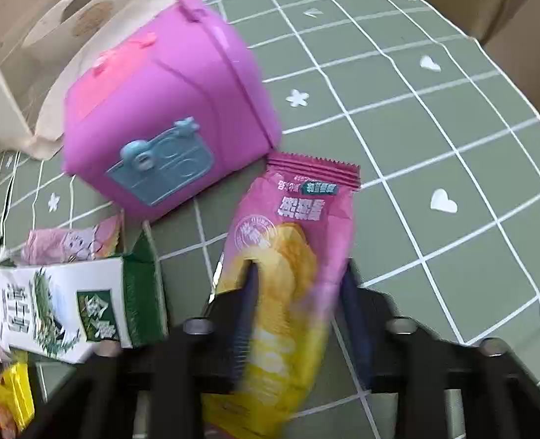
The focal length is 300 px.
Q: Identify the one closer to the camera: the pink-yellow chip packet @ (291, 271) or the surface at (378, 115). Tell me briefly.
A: The pink-yellow chip packet @ (291, 271), I think.
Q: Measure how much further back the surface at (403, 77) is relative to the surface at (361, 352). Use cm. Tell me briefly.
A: Looks like 9.3 cm.
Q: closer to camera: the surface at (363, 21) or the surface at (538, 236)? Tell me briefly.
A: Should be the surface at (538, 236).
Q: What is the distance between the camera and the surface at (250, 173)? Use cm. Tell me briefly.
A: Depth: 16.6 cm.
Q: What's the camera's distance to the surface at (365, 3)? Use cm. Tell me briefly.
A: Approximately 21.0 cm.
